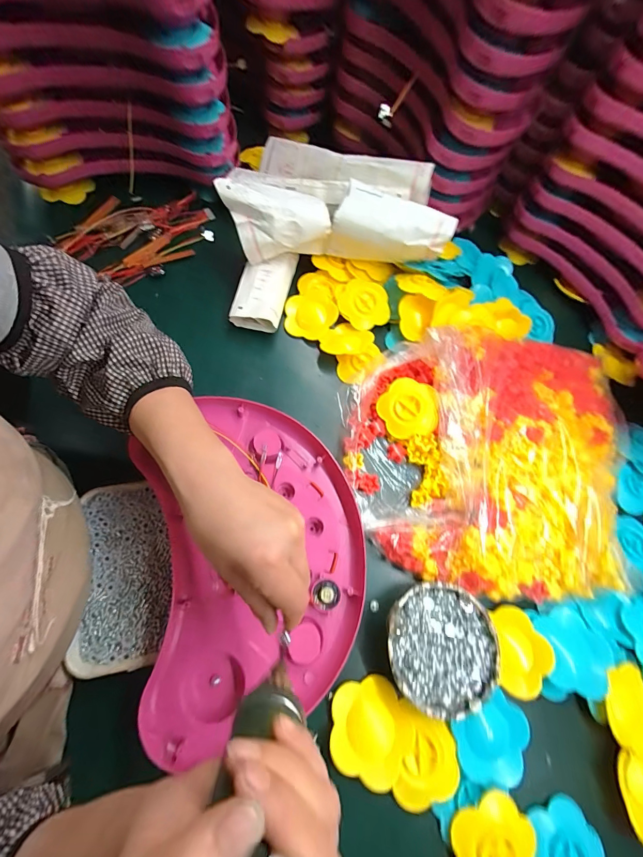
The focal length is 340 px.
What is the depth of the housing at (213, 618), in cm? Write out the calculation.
Opposite edges: (201, 396), (215, 756)
True size ≈ 38.3 cm
Apparent size = sqrt((215 - 201)^2 + (756 - 396)^2) = 360 px
Distance = focal length * true size / apparent size = 340 * 38.3 / 360 = 36.2 cm
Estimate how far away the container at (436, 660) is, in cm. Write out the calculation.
Opposite edges: (444, 583), (445, 722)
True size ≈ 14.2 cm
Apparent size = sqrt((445 - 444)^2 + (722 - 583)^2) = 139 px
Distance = focal length * true size / apparent size = 340 * 14.2 / 139 = 34.7 cm
